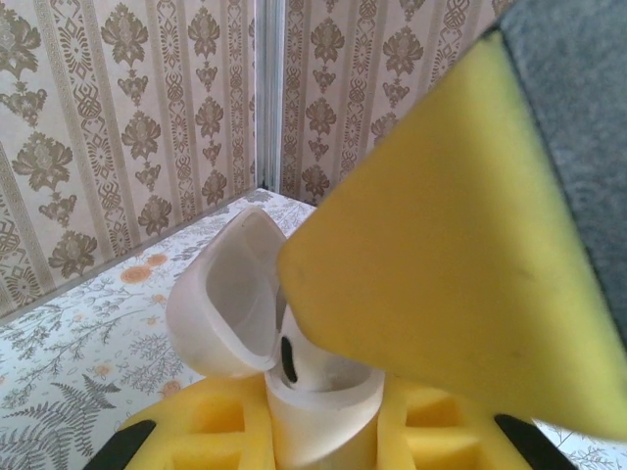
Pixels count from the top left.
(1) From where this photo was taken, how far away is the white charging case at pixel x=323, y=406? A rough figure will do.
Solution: 6cm
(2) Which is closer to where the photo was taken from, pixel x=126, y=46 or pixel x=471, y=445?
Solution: pixel x=471, y=445
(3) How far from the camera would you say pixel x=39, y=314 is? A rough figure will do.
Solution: 46cm
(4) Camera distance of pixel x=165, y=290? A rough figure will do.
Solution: 52cm
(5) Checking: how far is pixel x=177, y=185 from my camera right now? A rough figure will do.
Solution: 67cm
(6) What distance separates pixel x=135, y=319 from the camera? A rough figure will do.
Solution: 47cm
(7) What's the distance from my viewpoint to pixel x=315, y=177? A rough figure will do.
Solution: 81cm
